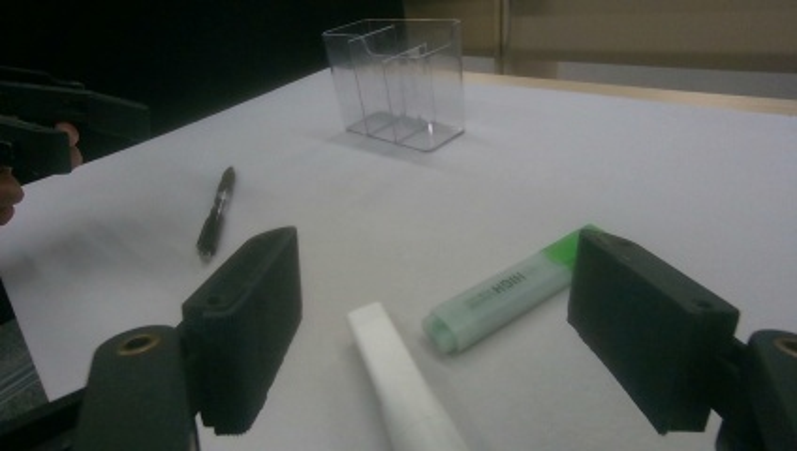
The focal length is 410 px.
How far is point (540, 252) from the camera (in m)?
0.23
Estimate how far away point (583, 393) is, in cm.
17.2
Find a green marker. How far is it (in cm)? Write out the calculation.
Pixel: (476, 312)
Opposite edges: (498, 272), (519, 312)
Size in the image = sqrt((519 - 498)^2 + (312 - 272)^2) = 45 px
Physical size ≈ 2.3 cm
Depth = focal length * physical size / size in the image = 410 * 2.3 / 45 = 21.0 cm
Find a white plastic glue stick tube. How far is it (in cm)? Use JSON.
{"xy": [421, 429], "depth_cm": 14.5}
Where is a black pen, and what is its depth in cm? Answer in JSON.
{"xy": [211, 230], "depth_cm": 31.0}
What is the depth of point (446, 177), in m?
0.34
